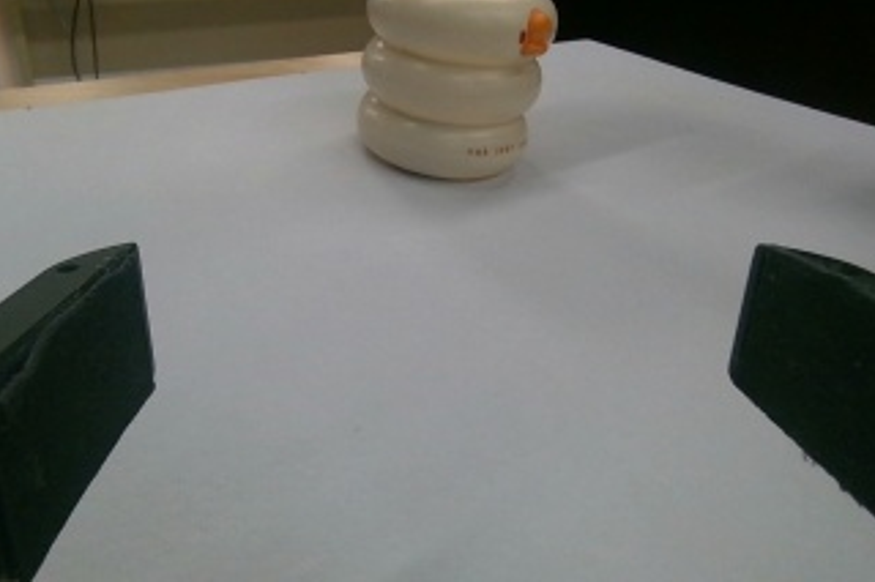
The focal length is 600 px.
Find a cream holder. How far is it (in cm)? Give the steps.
Location: (452, 72)
Opposite edges: (365, 58), (536, 93)
Span in the image = sqrt((536 - 365)^2 + (93 - 58)^2) = 175 px
Actual span ≈ 9.6 cm
Depth = focal length * actual span / span in the image = 600 * 9.6 / 175 = 32.9 cm
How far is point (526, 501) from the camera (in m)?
0.170
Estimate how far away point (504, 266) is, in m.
0.274
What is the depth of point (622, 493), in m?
0.176
